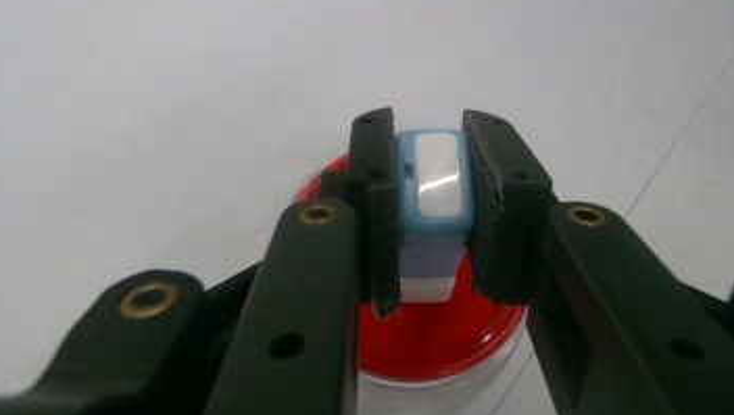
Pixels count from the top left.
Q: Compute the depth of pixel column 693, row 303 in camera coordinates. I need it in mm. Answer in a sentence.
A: The distance between the lens and pixel column 693, row 303 is 55 millimetres.
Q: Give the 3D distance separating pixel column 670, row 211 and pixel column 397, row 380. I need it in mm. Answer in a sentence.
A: Measured in 3D, the distance from pixel column 670, row 211 to pixel column 397, row 380 is 121 millimetres.
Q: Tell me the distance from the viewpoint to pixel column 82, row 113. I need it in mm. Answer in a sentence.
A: Seen from the camera, pixel column 82, row 113 lies at a depth of 166 millimetres.
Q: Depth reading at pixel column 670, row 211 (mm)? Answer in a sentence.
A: From the viewpoint of this photo, pixel column 670, row 211 is 162 millimetres away.
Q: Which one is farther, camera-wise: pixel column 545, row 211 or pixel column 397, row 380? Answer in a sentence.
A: Of pixel column 545, row 211 and pixel column 397, row 380, the one sitting further away is pixel column 397, row 380.
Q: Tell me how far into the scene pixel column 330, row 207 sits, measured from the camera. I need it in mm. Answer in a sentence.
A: Pixel column 330, row 207 lies at roughly 79 millimetres from the camera.
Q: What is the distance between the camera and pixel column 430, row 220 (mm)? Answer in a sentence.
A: The camera is separated from pixel column 430, row 220 by 90 millimetres.
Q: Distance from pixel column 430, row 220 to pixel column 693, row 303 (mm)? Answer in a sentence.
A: From pixel column 693, row 303 to pixel column 430, row 220 it is 46 millimetres.
